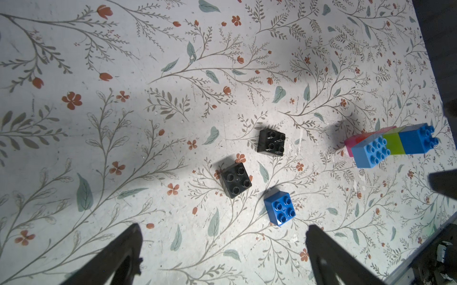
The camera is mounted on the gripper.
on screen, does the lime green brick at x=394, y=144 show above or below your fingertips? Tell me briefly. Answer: In the image, the lime green brick at x=394, y=144 is above the fingertips.
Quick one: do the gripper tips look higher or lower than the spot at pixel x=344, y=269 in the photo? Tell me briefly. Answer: The gripper tips are higher in the photo.
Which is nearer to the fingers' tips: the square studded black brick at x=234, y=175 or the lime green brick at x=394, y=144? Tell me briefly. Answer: That would be the square studded black brick.
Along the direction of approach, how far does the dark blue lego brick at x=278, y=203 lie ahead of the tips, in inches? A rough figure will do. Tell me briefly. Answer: Roughly 4 inches ahead of the tips.
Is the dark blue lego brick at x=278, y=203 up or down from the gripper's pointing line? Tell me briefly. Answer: Move down.
